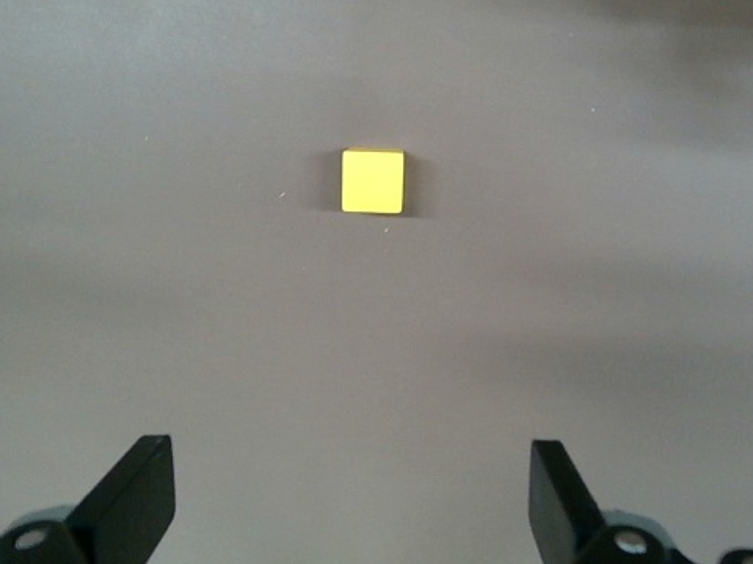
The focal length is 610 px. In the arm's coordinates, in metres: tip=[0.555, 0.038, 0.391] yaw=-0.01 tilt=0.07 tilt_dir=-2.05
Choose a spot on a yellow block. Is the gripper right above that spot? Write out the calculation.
Yellow block: pixel (371, 169)
Where the gripper would land: (394, 224)
Offset right in the image ≈ -0.018 m
Offset up in the image ≈ 0.053 m
Image right, in the arm's axes = (cos(yaw), sin(yaw)) = (cos(-0.01), sin(-0.01)) = (1.000, -0.010)
Image up, in the arm's axes = (-sin(yaw), cos(yaw)) = (0.010, 1.000)
Move = offset right × image right + offset up × image up = -0.018 × (1.000, -0.010) + 0.053 × (0.010, 1.000) = (-0.017, 0.053) m
New position = tip + move = (0.555, 0.038) + (-0.017, 0.053) = (0.538, 0.091) m
Length of the move = √((-0.017)² + 0.053²) = 0.056 m
Lined up (within 0.02 m)? 0.056 ≥ 0.02, so no
